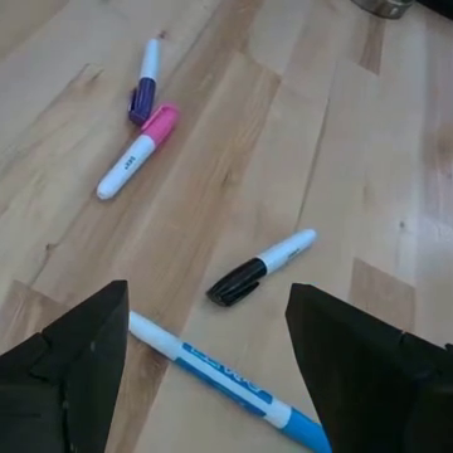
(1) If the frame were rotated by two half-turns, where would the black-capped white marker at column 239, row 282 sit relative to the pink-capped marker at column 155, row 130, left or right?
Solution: Right.
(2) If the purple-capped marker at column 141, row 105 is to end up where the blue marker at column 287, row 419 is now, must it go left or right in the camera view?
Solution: Right.
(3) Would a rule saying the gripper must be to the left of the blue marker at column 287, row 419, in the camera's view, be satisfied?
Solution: Yes.
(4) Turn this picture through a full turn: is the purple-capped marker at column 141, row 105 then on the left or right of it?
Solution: Left.
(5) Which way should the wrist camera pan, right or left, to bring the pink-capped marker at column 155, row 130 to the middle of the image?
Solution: Left.
